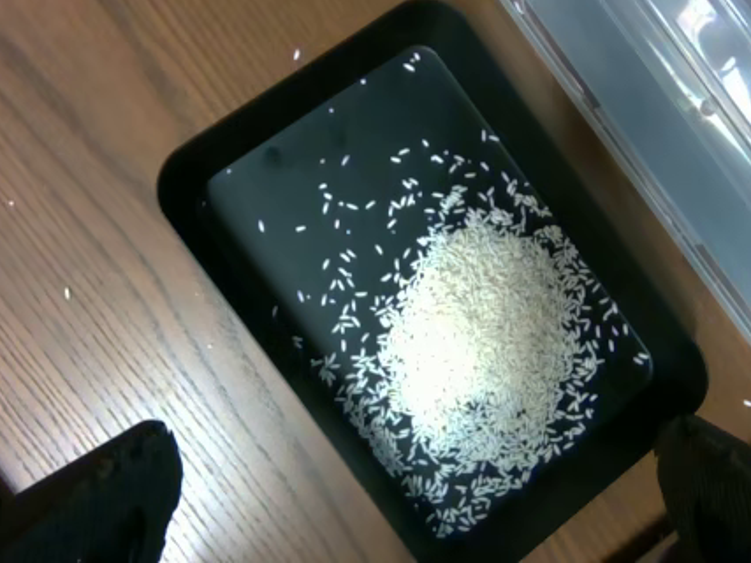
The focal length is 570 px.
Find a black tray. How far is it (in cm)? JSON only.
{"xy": [451, 102], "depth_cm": 34.0}
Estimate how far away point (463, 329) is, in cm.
32.7
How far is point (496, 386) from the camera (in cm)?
33.0
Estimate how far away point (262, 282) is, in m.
0.320
